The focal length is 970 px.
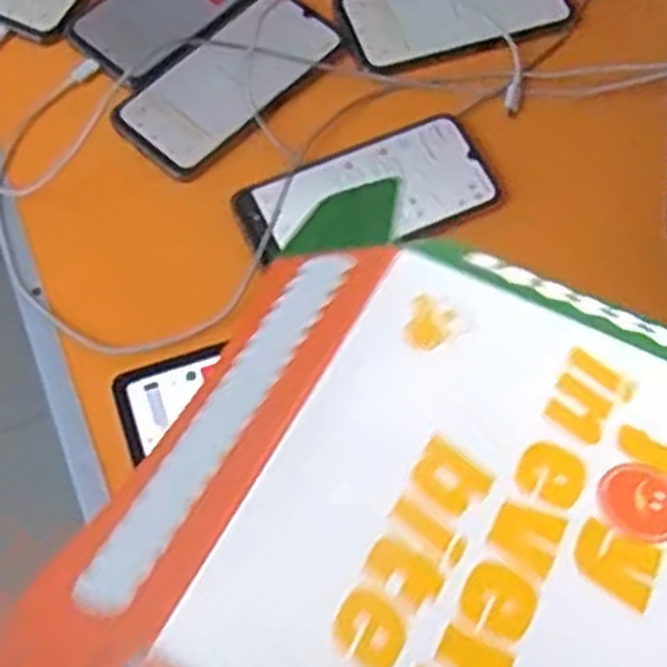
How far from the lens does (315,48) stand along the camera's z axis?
0.691m

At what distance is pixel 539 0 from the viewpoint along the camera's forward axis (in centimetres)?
72.5

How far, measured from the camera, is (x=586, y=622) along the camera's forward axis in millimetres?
176

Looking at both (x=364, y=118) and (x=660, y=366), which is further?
(x=364, y=118)

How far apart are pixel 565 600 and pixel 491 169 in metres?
0.504

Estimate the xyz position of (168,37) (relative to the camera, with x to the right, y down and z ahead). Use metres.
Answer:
(-0.120, -0.215, 0.697)

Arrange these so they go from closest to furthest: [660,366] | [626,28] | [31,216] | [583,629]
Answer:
[583,629] < [660,366] < [31,216] < [626,28]

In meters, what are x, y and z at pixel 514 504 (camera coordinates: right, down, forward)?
(0.035, 0.033, 0.189)

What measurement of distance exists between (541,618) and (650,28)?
637mm

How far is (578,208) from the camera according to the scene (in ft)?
2.088

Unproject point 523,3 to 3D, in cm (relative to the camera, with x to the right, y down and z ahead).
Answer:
(14.2, -24.6, 72.1)

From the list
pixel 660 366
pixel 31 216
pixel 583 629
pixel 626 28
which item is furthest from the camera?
pixel 626 28

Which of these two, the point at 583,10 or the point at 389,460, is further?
the point at 583,10

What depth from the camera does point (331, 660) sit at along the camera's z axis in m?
0.170

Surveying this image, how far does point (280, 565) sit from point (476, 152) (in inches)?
20.26

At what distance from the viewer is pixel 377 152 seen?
2.164ft

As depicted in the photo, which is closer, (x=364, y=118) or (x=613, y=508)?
(x=613, y=508)

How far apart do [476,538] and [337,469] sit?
30mm

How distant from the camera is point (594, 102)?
68.2 centimetres

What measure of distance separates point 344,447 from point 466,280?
5.4 centimetres

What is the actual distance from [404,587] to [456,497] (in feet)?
0.071

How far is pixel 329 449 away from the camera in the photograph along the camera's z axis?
0.637 feet

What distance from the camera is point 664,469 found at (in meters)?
0.196
